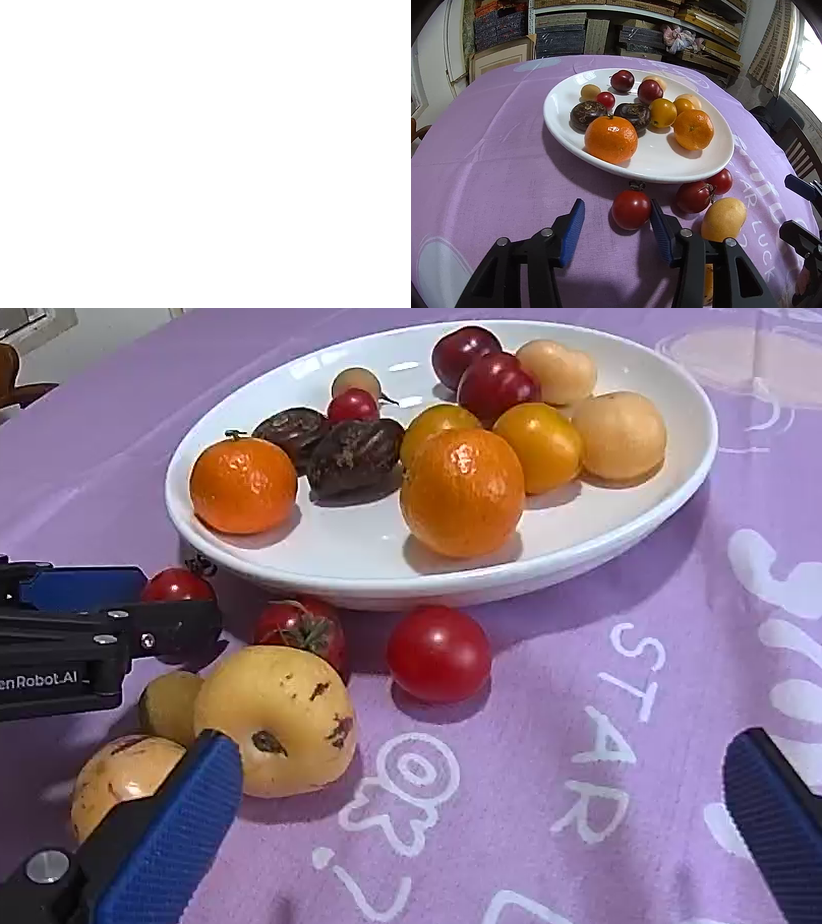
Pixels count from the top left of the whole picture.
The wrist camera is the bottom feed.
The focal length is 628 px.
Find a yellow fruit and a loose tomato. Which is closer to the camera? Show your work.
Yellow fruit: pixel (279, 721), depth: about 15.4 cm
Loose tomato: pixel (438, 655), depth: about 18.5 cm
Compare the depths: 15.4 < 18.5
Answer: yellow fruit
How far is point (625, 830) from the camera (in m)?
0.16
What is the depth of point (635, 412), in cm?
26.3
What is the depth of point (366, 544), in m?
0.26
